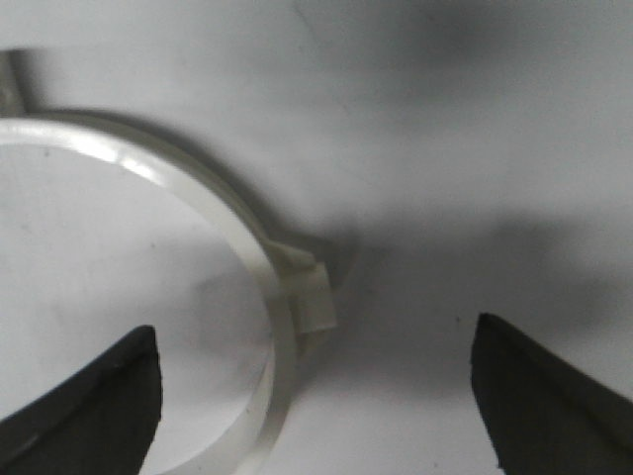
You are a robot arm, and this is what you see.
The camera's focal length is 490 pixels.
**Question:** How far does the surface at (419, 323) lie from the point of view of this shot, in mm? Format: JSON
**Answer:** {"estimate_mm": 155}

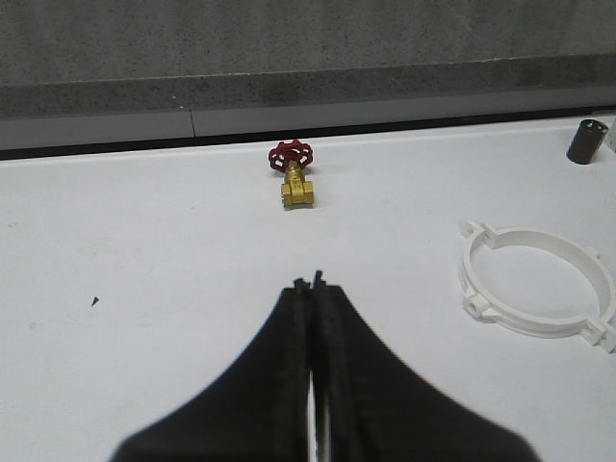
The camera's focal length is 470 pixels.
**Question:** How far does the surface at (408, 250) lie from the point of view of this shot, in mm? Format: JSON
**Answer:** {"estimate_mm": 476}

